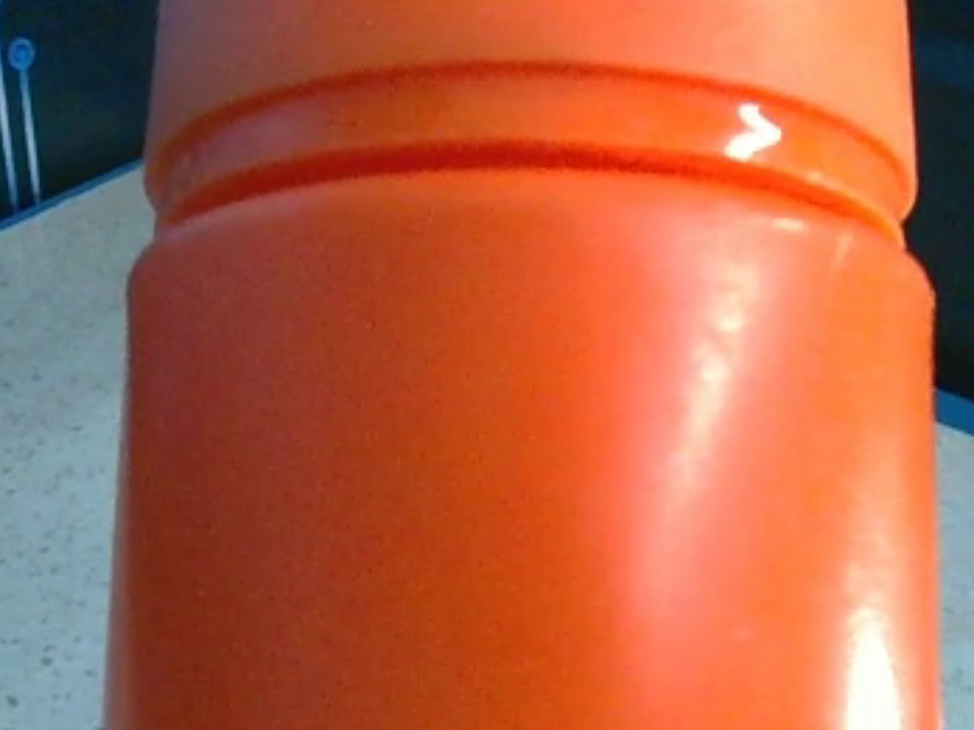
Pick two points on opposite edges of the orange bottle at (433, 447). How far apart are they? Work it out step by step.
True size ≈ 4.6 cm
Opposite edges: (127, 447), (930, 447)
Size in pixels = 930 − 127 = 803 px
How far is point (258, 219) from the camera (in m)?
0.056
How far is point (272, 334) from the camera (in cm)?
5.4
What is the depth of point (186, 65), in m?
0.062
